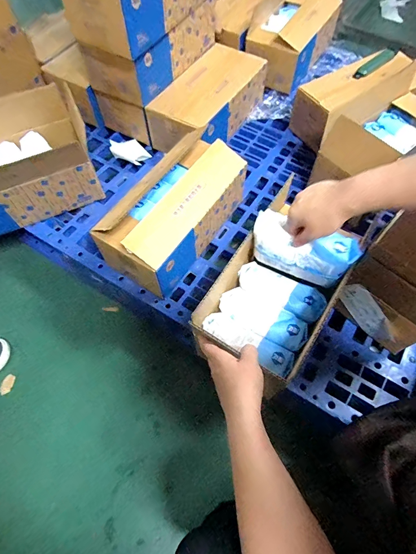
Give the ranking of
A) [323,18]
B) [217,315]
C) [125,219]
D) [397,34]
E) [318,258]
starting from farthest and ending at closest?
[397,34] > [323,18] > [125,219] > [217,315] > [318,258]

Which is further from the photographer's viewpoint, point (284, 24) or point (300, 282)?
point (284, 24)

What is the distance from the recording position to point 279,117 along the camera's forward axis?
947 mm

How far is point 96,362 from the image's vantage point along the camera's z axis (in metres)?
0.800

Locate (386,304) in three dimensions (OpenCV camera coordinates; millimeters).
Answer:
(308, 49, 546)

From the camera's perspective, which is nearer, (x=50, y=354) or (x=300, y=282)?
(x=300, y=282)

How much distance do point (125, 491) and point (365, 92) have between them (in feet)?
3.458

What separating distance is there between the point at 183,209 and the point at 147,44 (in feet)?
1.229

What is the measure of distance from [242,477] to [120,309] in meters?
0.578

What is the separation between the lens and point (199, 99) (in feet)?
2.678

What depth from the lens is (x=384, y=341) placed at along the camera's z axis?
603 millimetres

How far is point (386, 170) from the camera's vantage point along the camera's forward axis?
35.3cm

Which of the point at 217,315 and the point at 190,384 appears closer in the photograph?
the point at 217,315

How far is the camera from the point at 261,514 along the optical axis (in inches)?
11.62

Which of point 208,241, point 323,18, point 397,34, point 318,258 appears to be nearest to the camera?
point 318,258

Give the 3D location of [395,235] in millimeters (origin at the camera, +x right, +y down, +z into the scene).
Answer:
(263, -57, 449)

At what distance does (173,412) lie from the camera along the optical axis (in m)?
0.717

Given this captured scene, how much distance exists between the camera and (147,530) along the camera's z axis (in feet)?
1.900

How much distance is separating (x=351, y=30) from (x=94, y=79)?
1.151 meters

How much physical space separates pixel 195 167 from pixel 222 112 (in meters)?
0.228

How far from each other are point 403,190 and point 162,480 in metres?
0.659

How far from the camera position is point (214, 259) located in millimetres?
730

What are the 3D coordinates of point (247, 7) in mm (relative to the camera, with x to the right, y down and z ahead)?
(124, -837, 1049)
